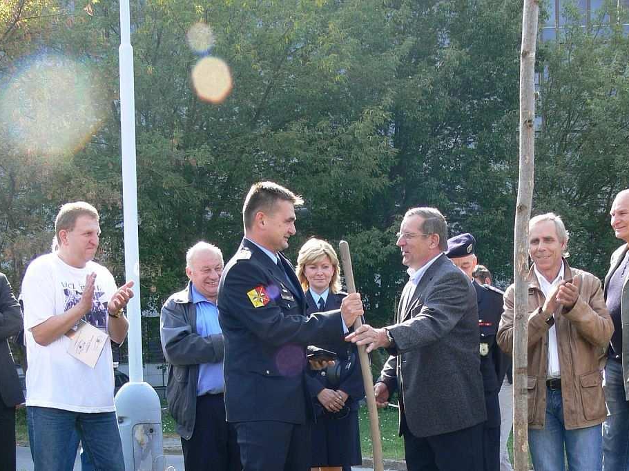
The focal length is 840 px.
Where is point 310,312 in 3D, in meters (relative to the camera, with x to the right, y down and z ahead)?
(-0.03, 0.55, 6.03)

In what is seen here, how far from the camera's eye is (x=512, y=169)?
21.4 metres

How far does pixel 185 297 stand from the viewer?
5.84 meters

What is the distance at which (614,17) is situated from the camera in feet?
78.0

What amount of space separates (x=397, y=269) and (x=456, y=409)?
15.9m

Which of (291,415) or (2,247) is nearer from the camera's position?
(291,415)

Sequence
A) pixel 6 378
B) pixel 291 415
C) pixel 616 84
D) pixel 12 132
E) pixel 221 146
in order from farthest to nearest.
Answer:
1. pixel 616 84
2. pixel 221 146
3. pixel 12 132
4. pixel 6 378
5. pixel 291 415

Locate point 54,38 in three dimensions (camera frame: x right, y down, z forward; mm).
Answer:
(-4583, -3474, 14767)

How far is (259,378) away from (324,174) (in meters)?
13.9

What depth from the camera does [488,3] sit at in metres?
21.6

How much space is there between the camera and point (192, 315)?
18.9 feet

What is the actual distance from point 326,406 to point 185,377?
1.00 m

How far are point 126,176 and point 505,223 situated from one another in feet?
44.4

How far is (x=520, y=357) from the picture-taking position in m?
3.96

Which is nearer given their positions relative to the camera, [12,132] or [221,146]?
[12,132]

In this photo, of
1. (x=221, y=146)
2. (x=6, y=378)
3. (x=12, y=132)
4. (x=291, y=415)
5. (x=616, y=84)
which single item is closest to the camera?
(x=291, y=415)

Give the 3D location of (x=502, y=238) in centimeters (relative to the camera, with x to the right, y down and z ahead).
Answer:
(464, 7, 2062)

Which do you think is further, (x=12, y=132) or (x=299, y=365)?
(x=12, y=132)

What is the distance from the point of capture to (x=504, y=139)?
2133 cm

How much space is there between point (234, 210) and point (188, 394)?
43.3ft

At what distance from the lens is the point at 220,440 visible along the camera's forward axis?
549 cm

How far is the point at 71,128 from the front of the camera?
565 inches

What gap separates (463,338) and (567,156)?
18.8 meters
